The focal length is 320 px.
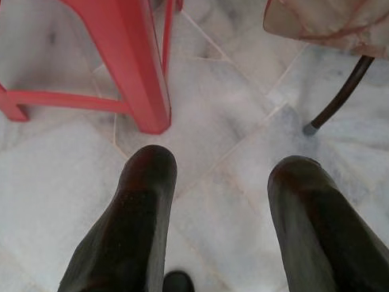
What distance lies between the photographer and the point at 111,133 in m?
0.671

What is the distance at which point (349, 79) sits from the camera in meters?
0.574

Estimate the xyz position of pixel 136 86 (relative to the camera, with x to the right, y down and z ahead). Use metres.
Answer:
(-0.085, -0.087, 0.472)

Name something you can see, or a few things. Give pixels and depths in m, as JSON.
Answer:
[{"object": "stool leg", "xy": [150, 62], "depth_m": 0.446}]

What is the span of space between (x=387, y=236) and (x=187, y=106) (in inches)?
20.22

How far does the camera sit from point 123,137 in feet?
2.203

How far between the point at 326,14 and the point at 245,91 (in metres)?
0.310

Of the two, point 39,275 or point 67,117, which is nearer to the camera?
point 39,275

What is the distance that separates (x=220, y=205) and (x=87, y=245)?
612 mm

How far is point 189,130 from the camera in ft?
2.258

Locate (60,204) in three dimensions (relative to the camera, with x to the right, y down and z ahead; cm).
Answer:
(-26.8, 11.6, 63.6)

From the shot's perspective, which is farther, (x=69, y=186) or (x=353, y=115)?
(x=353, y=115)

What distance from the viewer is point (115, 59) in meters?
0.400

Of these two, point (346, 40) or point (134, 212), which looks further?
point (346, 40)

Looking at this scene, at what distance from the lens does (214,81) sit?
714 millimetres

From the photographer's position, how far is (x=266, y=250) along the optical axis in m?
0.650

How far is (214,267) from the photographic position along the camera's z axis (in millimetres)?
637

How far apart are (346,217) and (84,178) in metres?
0.636
